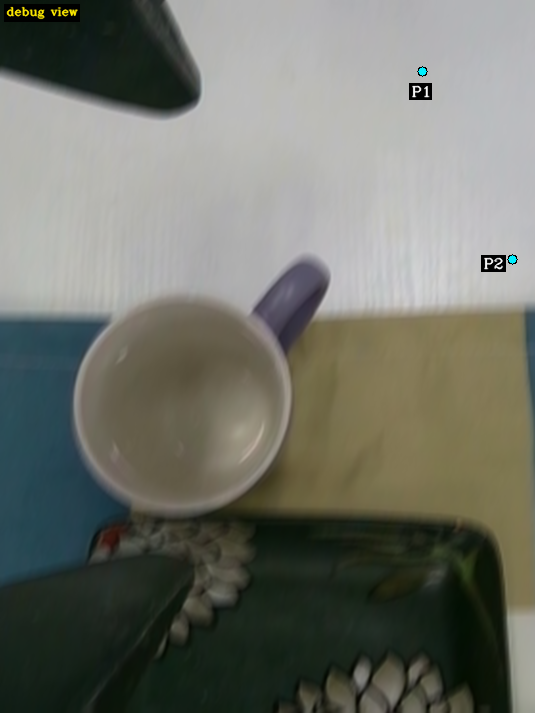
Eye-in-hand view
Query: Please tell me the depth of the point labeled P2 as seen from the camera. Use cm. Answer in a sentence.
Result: The depth of the point labeled P2 is 37.3 cm.
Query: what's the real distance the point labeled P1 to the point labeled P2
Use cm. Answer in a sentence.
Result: As the crow flies, the point labeled P1 to the point labeled P2 is 11.0 cm.
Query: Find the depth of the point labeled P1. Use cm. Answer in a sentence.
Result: The distance between the lens and the point labeled P1 is 39.2 cm.
